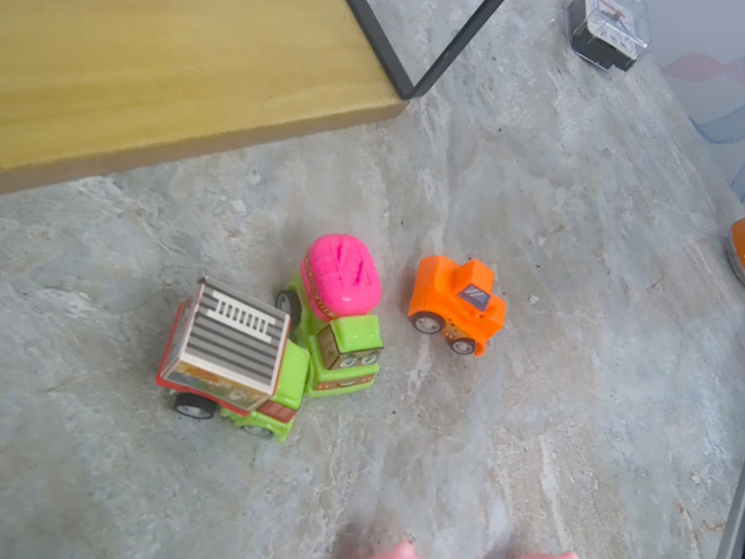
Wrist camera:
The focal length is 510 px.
**Judging by the image, how wide do you think the orange car is?
A: 15.8 cm B: 6.7 cm C: 10.3 cm D: 4.3 cm**
D

**From where this photo was taken, how far away is the orange car?
A: 22.0 cm B: 41.3 cm**
A

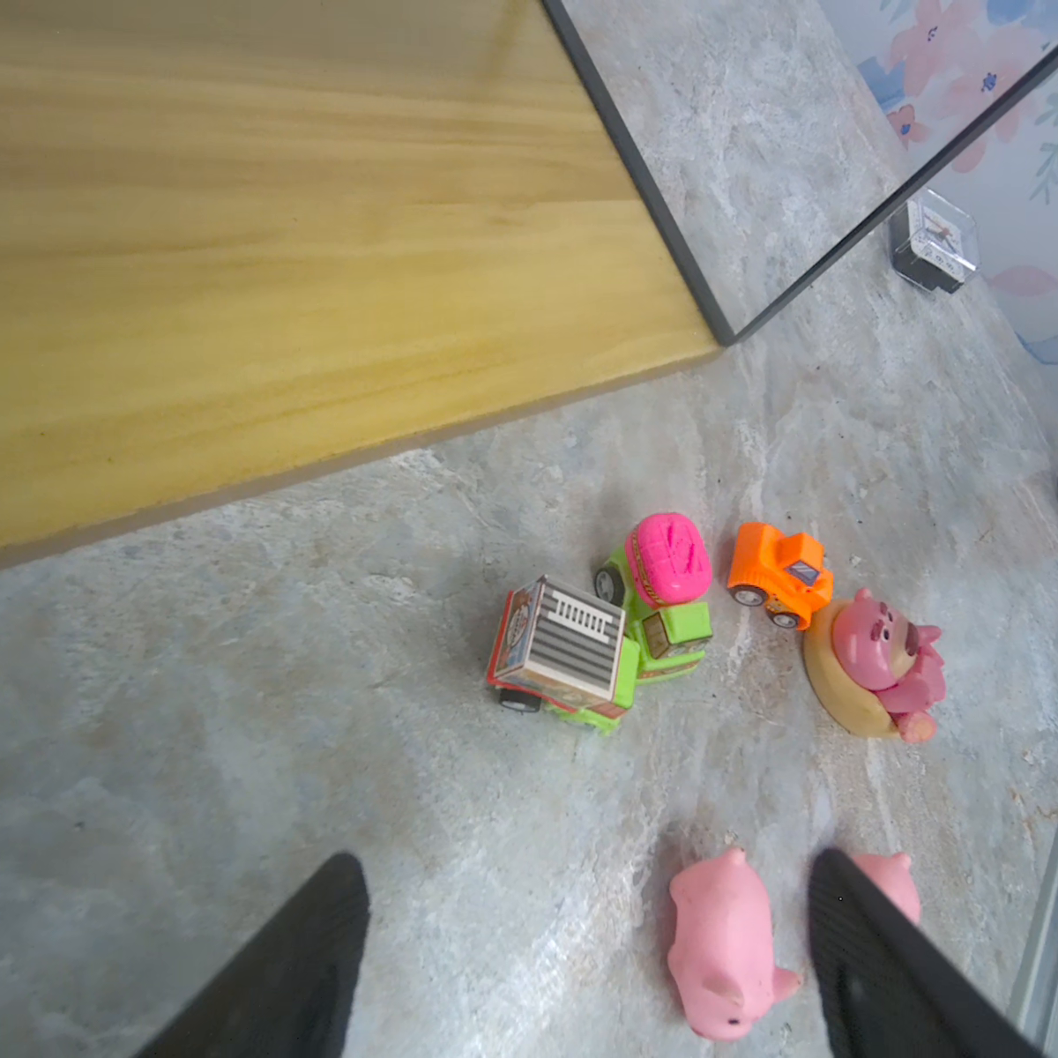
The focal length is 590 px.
**From where this photo was taken, how far away is the orange car?
A: 14.0 cm B: 23.9 cm**
B

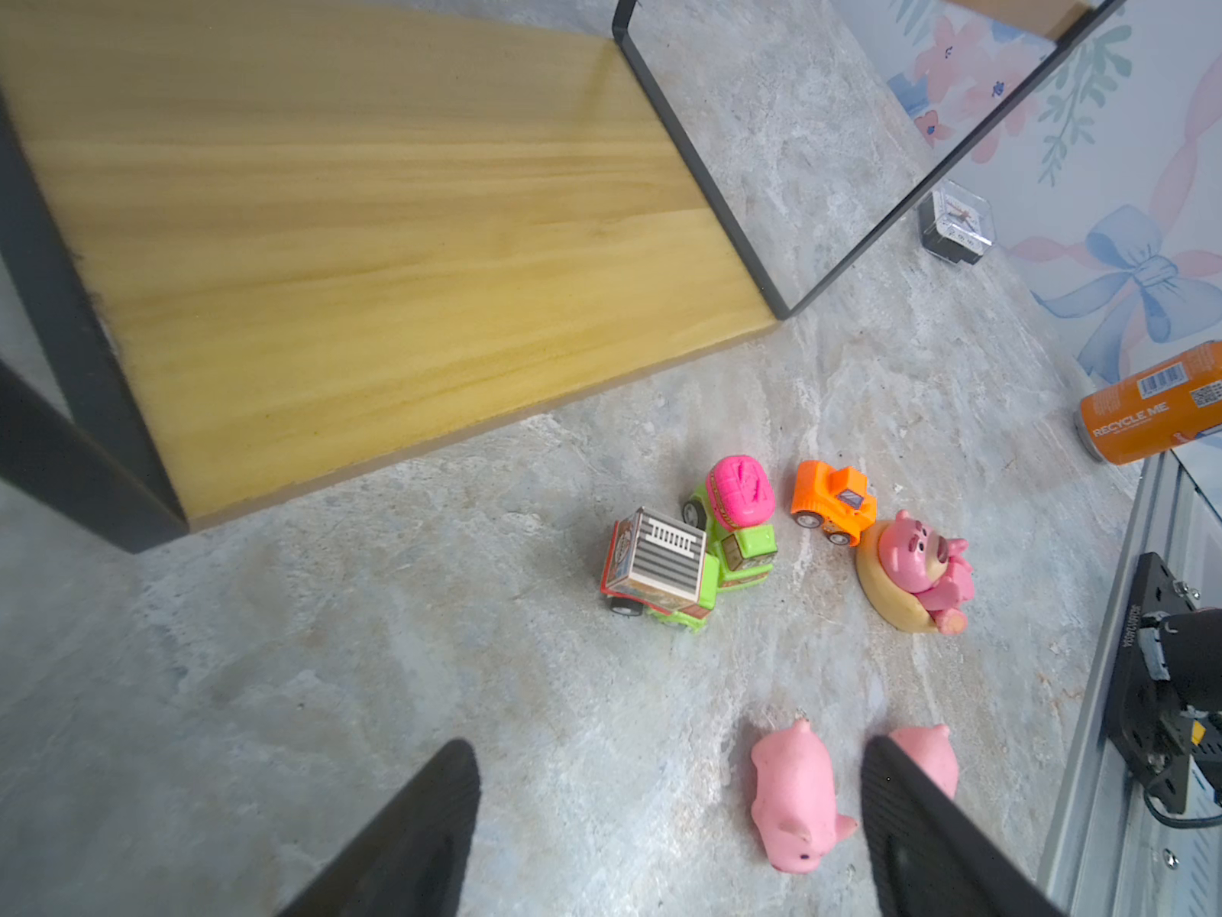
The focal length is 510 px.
**From where this photo was taken, how far away is the orange car?
A: 54.6 cm B: 25.6 cm**
B

